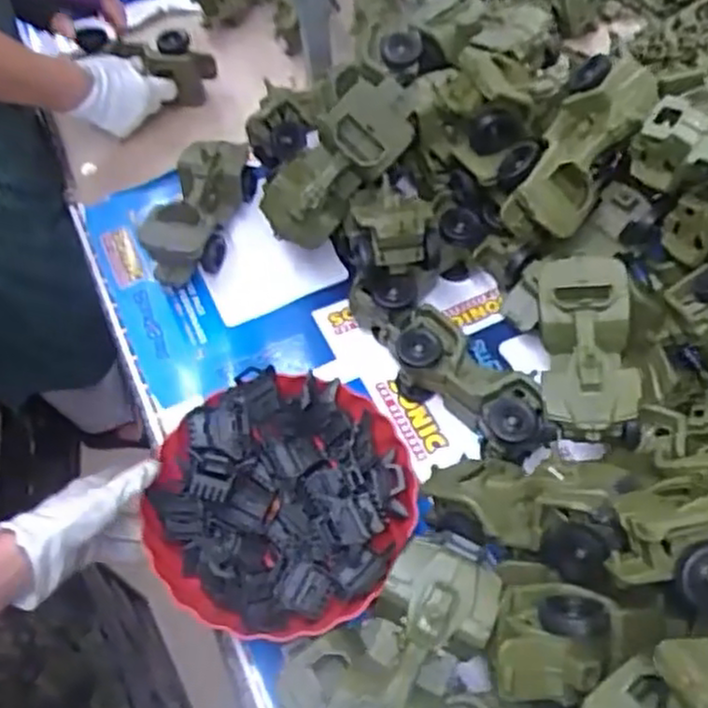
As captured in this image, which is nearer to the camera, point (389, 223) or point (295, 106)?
point (389, 223)

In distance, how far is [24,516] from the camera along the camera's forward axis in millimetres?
560

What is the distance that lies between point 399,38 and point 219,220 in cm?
28.6

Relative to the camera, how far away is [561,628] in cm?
48.3

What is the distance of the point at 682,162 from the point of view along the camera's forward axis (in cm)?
66.8

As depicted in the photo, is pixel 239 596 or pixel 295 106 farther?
pixel 295 106

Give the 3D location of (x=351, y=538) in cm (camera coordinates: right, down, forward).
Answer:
(-0.2, 16.2, 64.6)

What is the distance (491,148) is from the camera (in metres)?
0.74

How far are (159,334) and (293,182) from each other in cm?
22.8

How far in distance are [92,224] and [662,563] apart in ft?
2.41

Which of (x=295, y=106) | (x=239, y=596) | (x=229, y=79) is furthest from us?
(x=229, y=79)

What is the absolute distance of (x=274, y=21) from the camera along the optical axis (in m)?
1.02

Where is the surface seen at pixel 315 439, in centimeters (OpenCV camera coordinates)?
(-3.8, 8.3, 71.6)

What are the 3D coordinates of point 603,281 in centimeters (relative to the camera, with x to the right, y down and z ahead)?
(22.6, -6.6, 66.7)

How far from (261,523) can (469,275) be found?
0.36 metres

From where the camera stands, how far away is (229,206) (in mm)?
864

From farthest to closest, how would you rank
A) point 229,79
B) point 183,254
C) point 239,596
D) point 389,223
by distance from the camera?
point 229,79 → point 183,254 → point 389,223 → point 239,596

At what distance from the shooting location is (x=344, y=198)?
0.79 metres

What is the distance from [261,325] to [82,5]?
506 millimetres

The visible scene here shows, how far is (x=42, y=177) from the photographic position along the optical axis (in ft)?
3.15

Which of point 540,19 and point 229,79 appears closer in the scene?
point 540,19

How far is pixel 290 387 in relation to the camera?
0.72m

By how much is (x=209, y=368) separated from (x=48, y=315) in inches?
16.90
